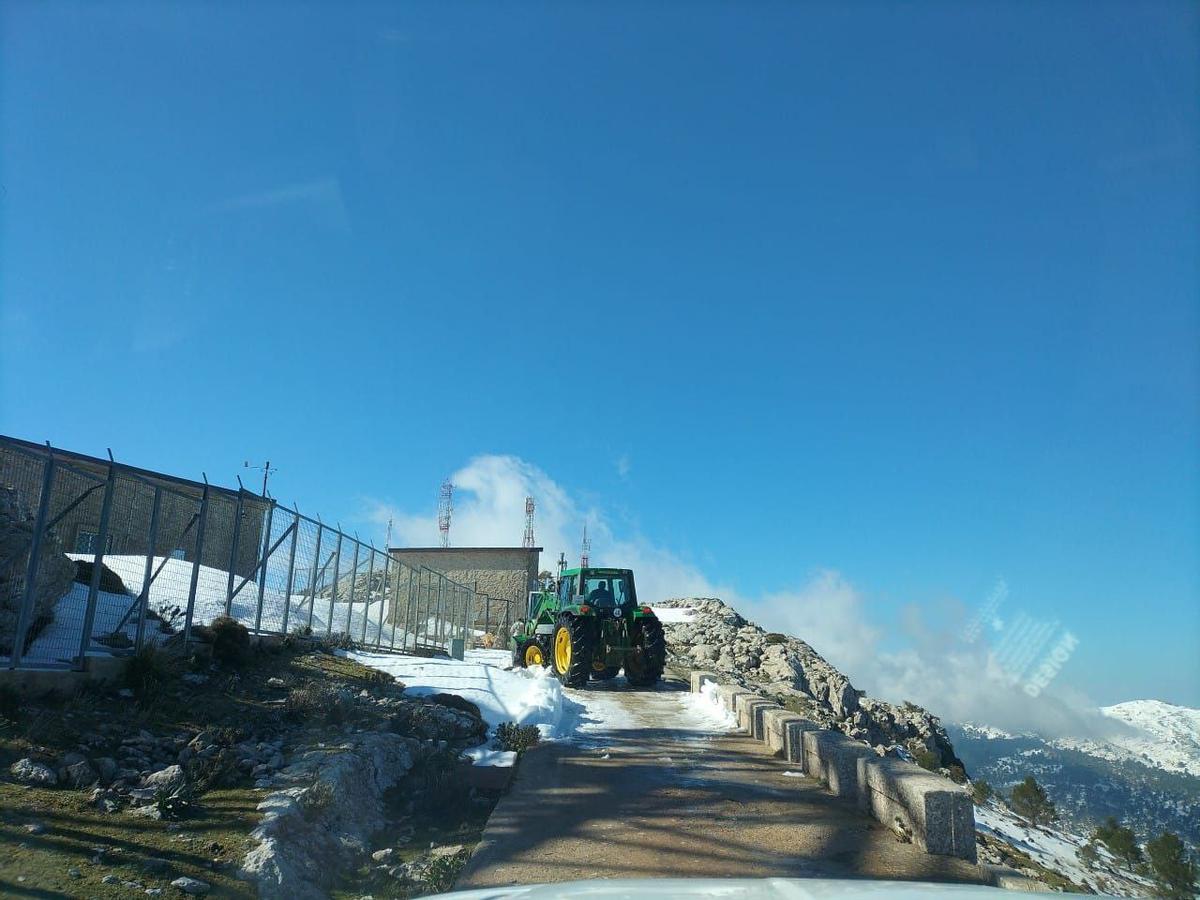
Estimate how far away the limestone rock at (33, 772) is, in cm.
517.6
